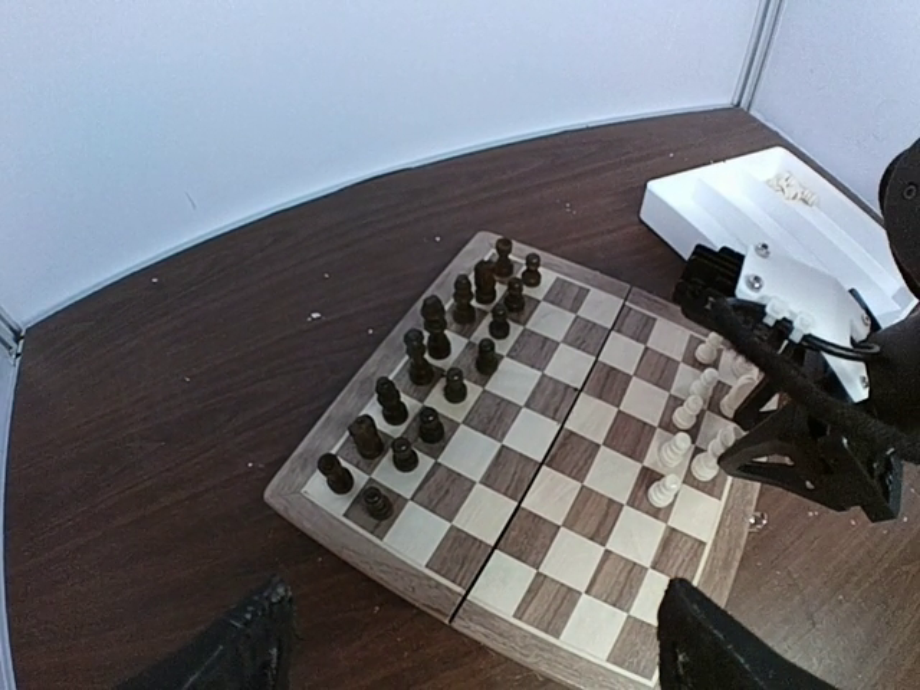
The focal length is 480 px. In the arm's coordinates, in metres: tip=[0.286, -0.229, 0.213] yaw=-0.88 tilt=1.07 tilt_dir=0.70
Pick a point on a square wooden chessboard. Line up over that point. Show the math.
Square wooden chessboard: at (525, 535)
Where the gripper would land: (478, 651)
Gap right in the image ≈ 0.027 m
Gap up in the image ≈ 0.067 m
Image right, in the arm's axes = (cos(yaw), sin(yaw)) = (cos(-0.88), sin(-0.88)) = (0.637, -0.771)
Image up, in the arm's axes = (-sin(yaw), cos(yaw)) = (0.771, 0.637)
Move = gap right * image right + gap up * image up = 0.027 * (0.637, -0.771) + 0.067 * (0.771, 0.637) = (0.069, 0.022) m
Goal = tip + move = (0.286, -0.229) + (0.069, 0.022) = (0.355, -0.207) m
Distance to move = sqrt(0.069^2 + 0.022^2) = 0.072 m
Already lined up (within 0.02 m)? 0.072 >= 0.02, so no
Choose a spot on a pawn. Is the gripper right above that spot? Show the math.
Pawn: at (339, 480)
Where the gripper would land: (478, 651)
Gap right in the image ≈ -0.084 m
Gap up in the image ≈ 0.096 m
Image right, in the arm's axes = (cos(yaw), sin(yaw)) = (cos(-0.88), sin(-0.88)) = (0.637, -0.771)
Image up, in the arm's axes = (-sin(yaw), cos(yaw)) = (0.771, 0.637)
Move = gap right * image right + gap up * image up = -0.084 * (0.637, -0.771) + 0.096 * (0.771, 0.637) = (0.021, 0.126) m
Goal = tip + move = (0.286, -0.229) + (0.021, 0.126) = (0.307, -0.103) m
Distance to move = sqrt(0.021^2 + 0.126^2) = 0.128 m
Lined up (within 0.02 m)? 0.128 >= 0.02, so no
